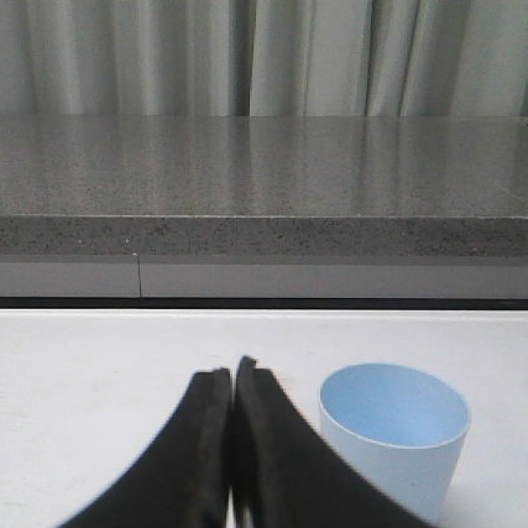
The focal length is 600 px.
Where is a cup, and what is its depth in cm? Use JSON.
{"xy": [393, 419], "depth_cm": 36.0}
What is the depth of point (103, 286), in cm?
59.6
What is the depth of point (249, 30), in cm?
109.8
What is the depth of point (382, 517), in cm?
6.9
